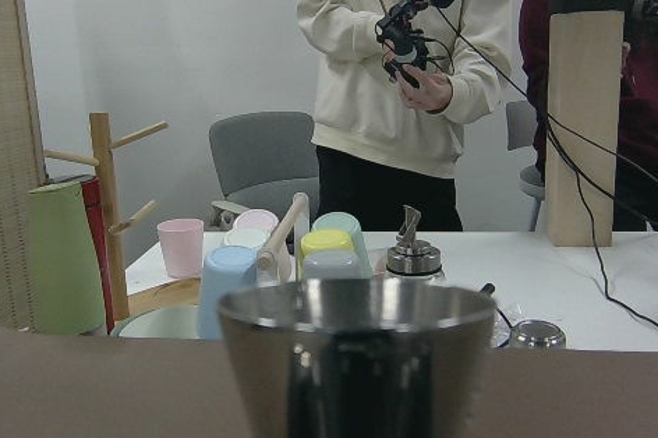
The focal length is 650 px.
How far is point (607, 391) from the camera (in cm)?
48.0
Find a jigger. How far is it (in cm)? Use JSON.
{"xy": [352, 433], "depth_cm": 23.4}
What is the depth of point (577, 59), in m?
1.056
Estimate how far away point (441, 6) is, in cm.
115.1
